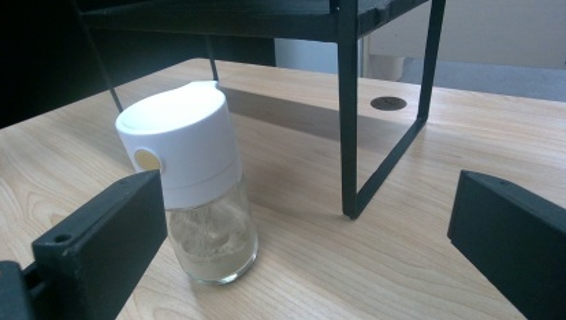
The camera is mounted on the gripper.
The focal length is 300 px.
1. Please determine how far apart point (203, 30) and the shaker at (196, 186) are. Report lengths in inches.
Somewhere around 6.8in.
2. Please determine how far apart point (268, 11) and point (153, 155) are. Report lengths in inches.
Somewhere around 5.9in.
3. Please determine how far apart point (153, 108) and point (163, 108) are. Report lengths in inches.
Somewhere around 0.3in.
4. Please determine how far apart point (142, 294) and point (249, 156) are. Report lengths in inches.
Somewhere around 8.2in.
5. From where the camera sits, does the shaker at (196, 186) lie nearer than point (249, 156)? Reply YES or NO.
YES.
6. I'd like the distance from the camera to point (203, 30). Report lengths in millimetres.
About 279mm from the camera.
